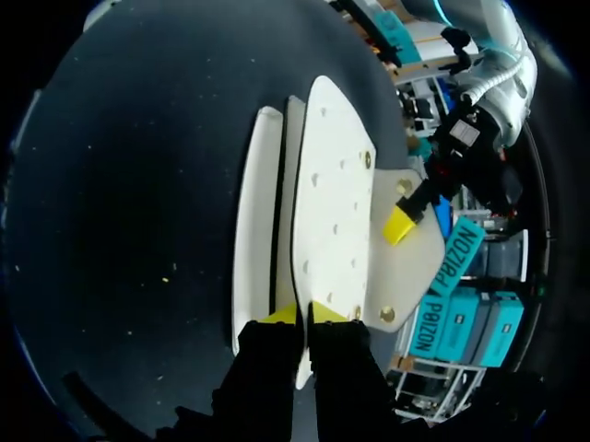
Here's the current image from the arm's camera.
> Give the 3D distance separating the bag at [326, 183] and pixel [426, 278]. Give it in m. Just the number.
0.148
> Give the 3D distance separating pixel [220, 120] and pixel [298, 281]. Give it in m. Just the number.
0.121
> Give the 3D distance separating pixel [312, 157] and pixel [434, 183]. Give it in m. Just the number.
0.144
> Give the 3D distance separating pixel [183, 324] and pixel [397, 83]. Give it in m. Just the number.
3.851
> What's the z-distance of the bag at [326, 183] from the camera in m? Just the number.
0.119
